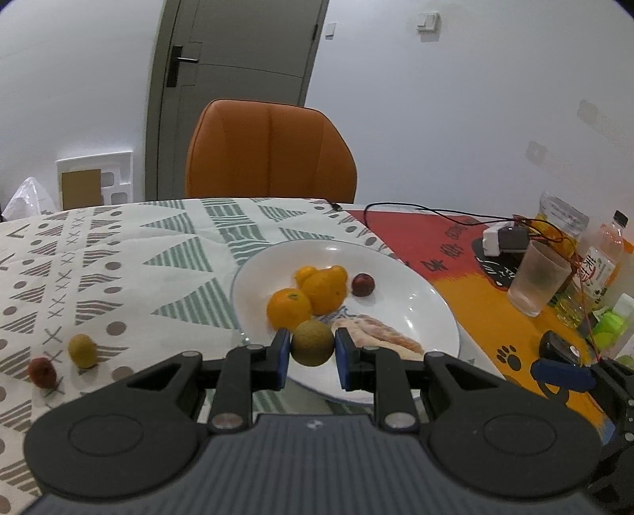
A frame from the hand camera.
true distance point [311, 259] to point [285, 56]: 1563 mm
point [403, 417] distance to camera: 60 mm
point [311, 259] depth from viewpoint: 318 mm
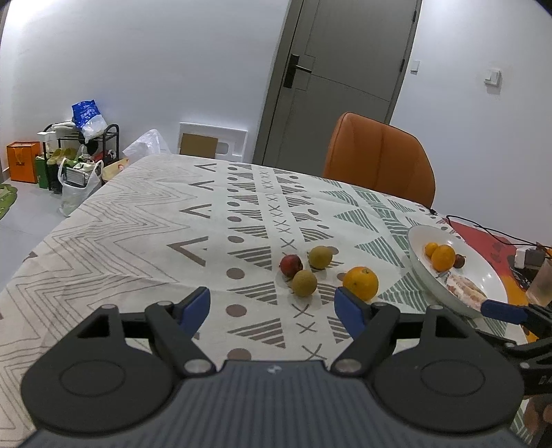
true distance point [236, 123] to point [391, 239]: 1458 mm
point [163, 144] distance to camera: 1469 mm
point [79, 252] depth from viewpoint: 216 mm
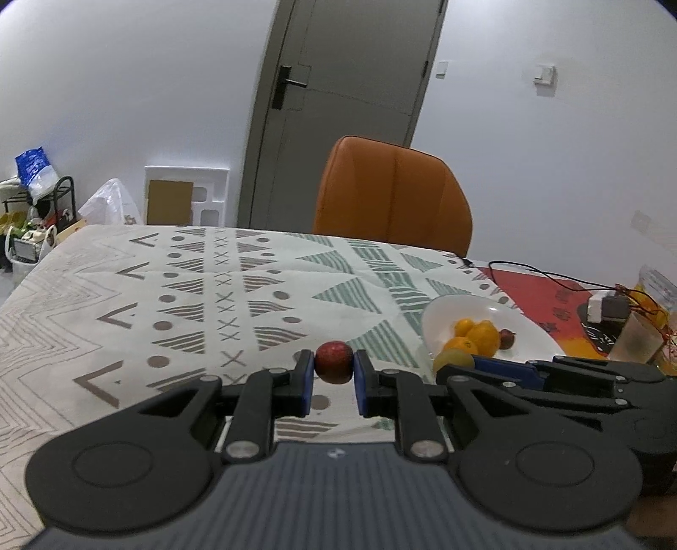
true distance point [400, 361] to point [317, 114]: 1501 mm
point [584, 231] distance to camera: 724 mm
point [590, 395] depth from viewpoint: 133 mm
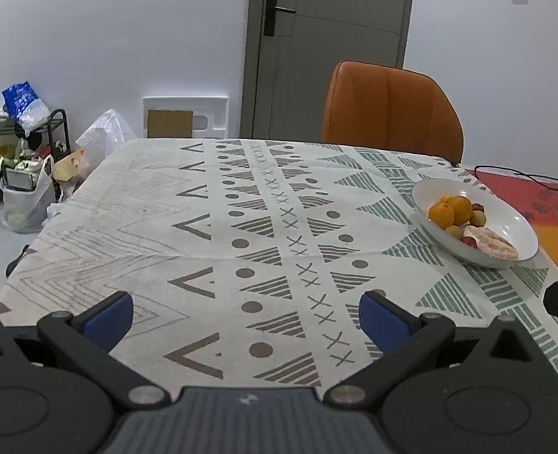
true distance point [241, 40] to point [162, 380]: 1716 mm
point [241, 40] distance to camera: 1565 mm
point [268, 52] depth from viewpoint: 1620 mm
